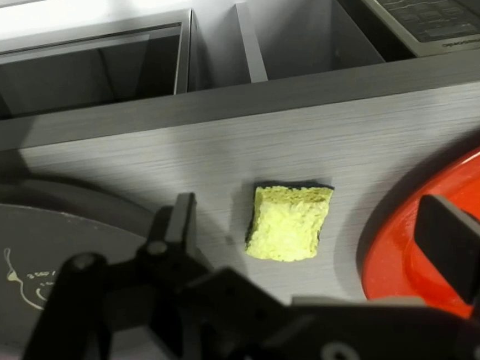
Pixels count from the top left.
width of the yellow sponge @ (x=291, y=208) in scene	4.9 centimeters
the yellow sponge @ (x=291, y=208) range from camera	27.2 centimeters
